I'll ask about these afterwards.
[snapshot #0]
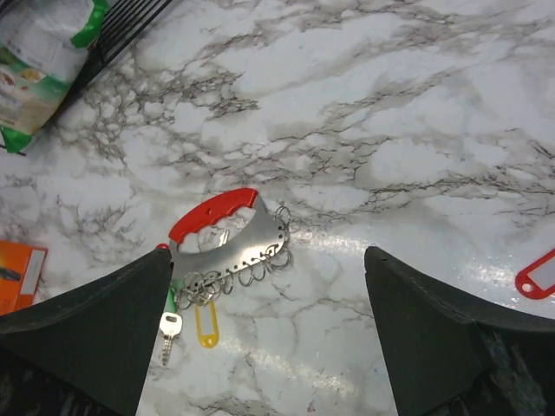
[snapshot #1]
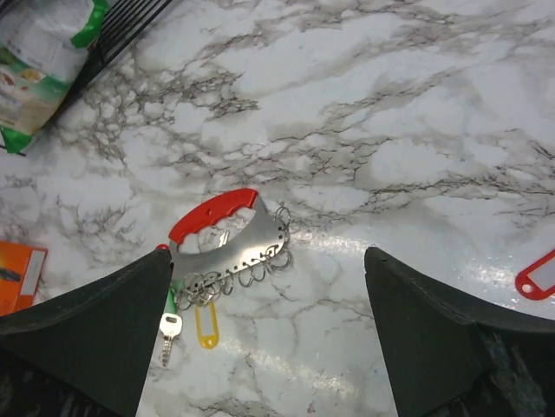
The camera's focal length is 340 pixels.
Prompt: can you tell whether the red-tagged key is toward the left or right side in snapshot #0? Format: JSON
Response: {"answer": "right"}

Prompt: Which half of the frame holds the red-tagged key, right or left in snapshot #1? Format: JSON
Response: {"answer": "right"}

